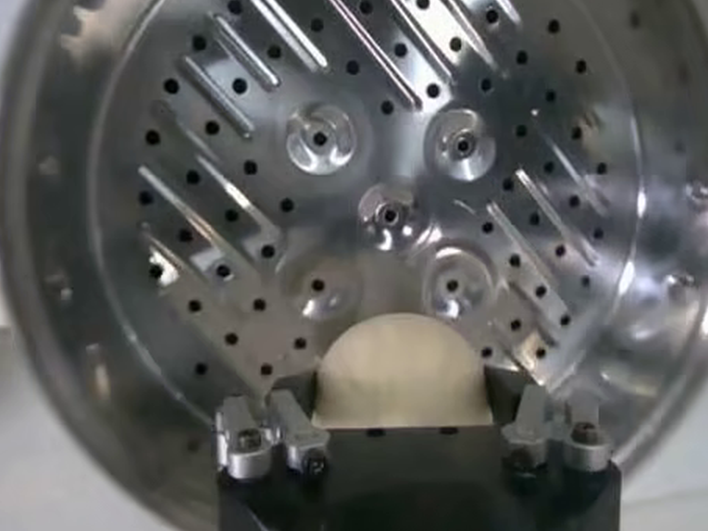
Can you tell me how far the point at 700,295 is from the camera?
23.1 centimetres

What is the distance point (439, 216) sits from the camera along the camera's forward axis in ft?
0.868

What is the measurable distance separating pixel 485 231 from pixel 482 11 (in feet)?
0.354

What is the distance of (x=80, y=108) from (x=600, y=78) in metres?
0.241

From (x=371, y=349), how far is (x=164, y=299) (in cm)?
10.5

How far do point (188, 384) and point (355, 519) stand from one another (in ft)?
0.518

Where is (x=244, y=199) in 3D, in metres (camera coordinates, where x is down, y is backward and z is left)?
(-0.032, -0.252, 0.052)

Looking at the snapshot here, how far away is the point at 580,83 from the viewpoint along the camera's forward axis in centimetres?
25.6

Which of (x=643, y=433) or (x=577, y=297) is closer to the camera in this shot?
(x=643, y=433)

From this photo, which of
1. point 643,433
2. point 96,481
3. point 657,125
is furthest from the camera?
point 96,481

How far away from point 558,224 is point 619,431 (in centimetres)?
10.9

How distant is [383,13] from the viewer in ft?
0.798

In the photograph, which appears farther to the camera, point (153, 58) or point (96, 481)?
point (96, 481)

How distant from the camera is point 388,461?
0.505 ft

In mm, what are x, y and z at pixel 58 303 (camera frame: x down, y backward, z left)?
(14, -200, 111)

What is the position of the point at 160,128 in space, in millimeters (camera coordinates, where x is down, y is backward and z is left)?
(-62, -242, 88)

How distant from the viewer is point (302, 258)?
0.854 feet

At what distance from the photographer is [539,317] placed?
0.922 ft

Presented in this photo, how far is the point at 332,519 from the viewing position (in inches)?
5.04

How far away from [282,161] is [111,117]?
0.075 meters

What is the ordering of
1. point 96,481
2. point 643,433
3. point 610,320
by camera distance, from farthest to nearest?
point 96,481
point 610,320
point 643,433

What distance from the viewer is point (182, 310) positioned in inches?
10.22
